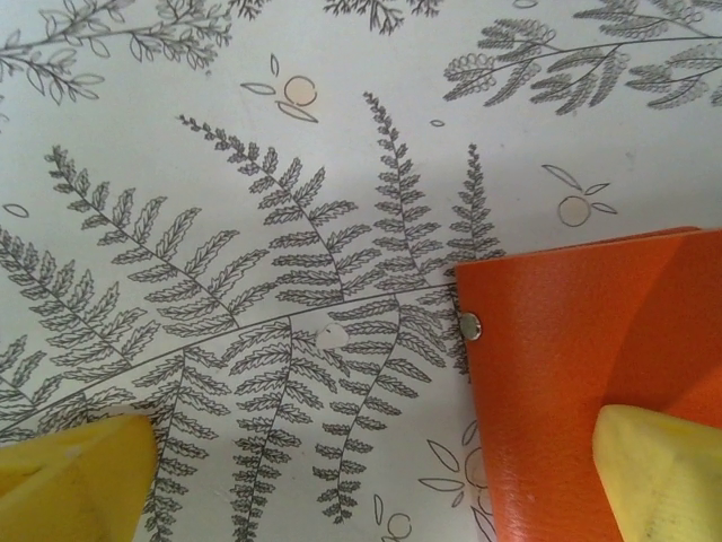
The real-world distance between the point at column 675, row 270 and the point at column 538, row 501 is approximately 6 cm.
From where the picture was taken, the point at column 675, row 270 is about 9 cm away.
A straight line from the point at column 96, row 498 to the point at column 573, row 60 would be 14 cm long.
Straight-line distance, the point at column 688, row 127 to the point at column 597, row 208: 3 cm.
Looking through the camera, the point at column 688, row 127 is about 11 cm away.
The point at column 538, row 501 appears at a camera distance of 10 cm.
The range from the camera to the point at column 493, row 96 is 11 cm.
